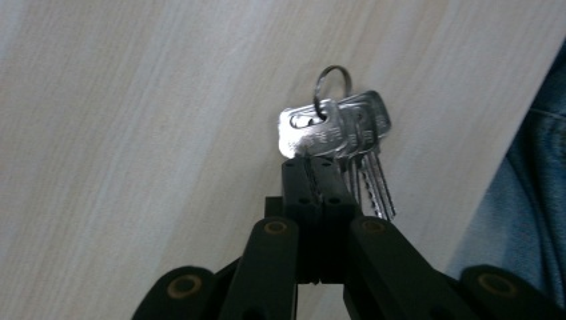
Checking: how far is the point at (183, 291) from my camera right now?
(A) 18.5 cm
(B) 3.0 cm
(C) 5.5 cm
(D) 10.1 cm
C
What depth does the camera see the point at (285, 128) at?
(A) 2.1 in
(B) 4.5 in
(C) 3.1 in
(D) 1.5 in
B
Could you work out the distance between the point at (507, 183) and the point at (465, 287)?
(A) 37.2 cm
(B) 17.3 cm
B
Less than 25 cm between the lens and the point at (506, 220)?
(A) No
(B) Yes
B
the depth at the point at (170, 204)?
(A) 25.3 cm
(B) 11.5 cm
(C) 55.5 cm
B
